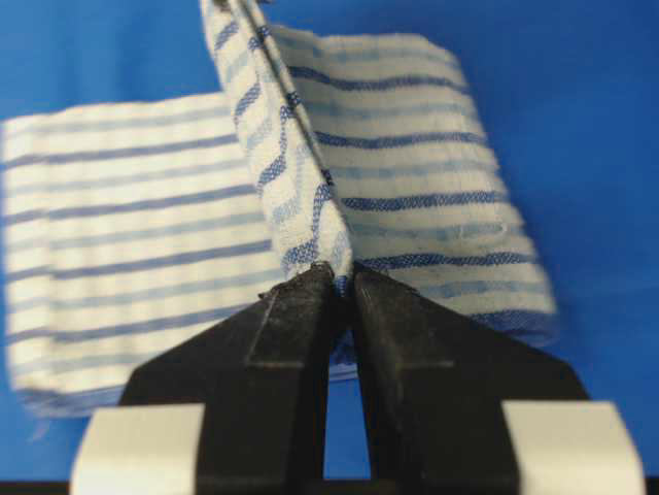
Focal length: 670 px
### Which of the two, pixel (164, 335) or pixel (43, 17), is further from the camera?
Pixel (43, 17).

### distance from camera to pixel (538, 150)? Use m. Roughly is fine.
0.28 m.

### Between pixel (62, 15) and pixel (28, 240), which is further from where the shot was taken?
Pixel (62, 15).

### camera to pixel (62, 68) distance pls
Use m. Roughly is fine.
0.31 m.

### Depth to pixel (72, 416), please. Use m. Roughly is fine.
0.26 m.

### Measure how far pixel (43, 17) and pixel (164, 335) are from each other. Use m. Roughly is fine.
0.17 m.

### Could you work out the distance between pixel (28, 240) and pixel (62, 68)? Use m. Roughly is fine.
0.09 m.

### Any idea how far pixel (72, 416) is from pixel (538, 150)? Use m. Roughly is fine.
0.22 m.

